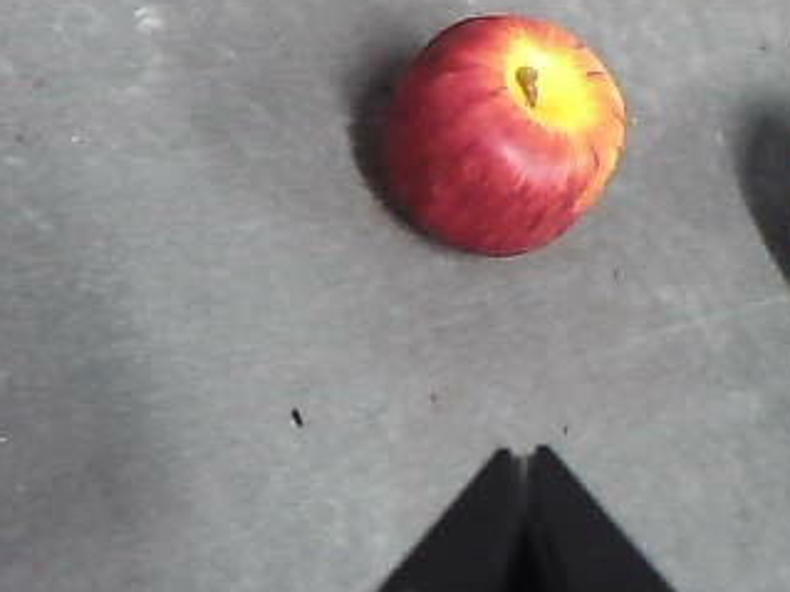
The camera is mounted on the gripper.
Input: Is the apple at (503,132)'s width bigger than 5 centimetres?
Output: yes
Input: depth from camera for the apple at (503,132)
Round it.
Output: The estimated depth of the apple at (503,132) from the camera is 33 centimetres.
